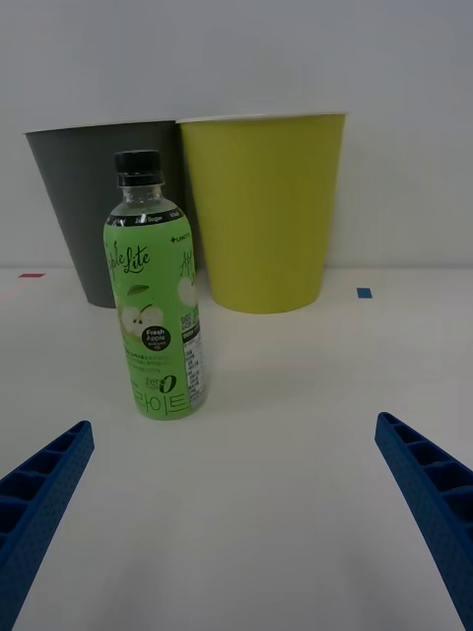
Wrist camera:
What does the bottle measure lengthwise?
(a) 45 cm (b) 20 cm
(b)
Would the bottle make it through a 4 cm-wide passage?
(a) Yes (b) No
(b)
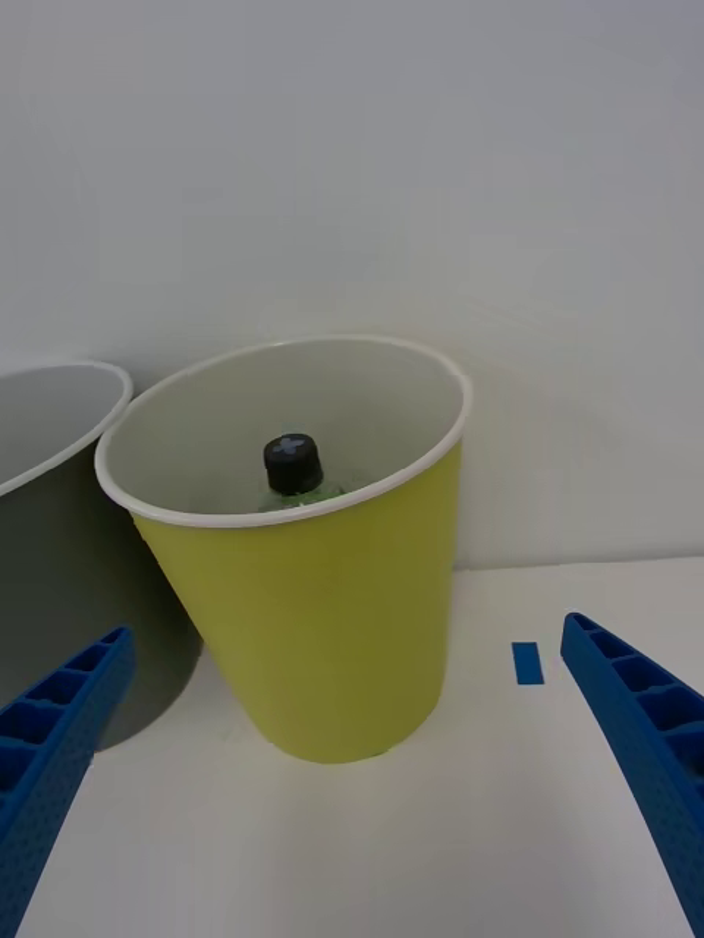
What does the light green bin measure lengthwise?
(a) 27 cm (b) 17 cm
(a)
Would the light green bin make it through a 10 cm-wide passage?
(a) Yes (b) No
(b)
